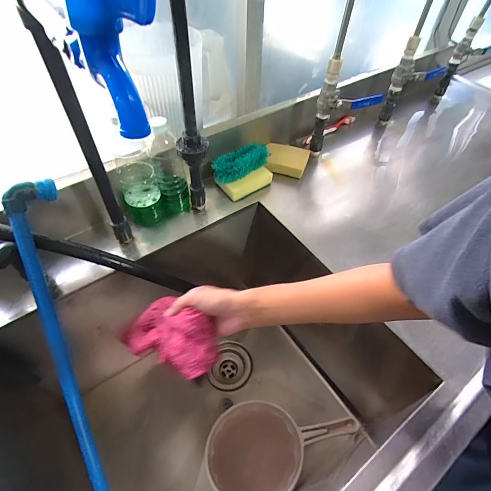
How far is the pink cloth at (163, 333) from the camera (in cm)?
45.7
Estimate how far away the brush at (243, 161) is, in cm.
63.3
